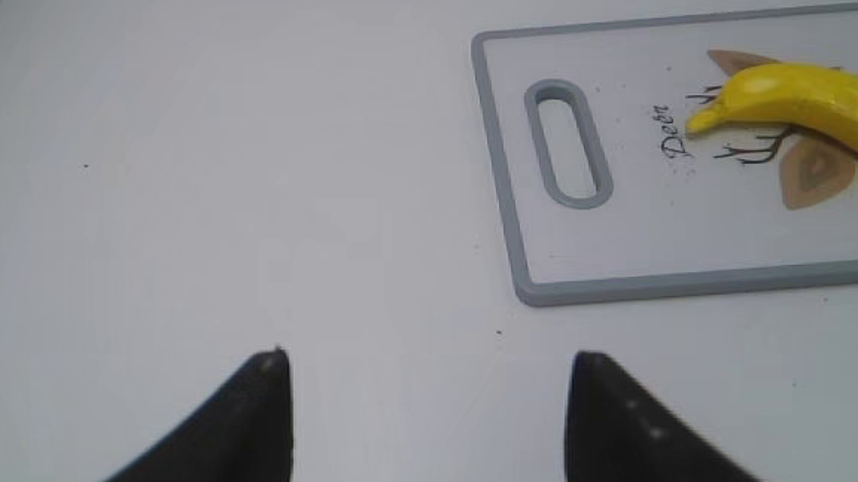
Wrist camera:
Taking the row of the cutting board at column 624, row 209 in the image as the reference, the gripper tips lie below it.
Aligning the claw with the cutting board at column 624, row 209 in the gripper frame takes 4.6 inches to the right and 2.9 inches down.
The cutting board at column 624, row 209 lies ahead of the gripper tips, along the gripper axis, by 11.7 inches.
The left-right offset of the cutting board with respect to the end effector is 4.6 inches to the right.
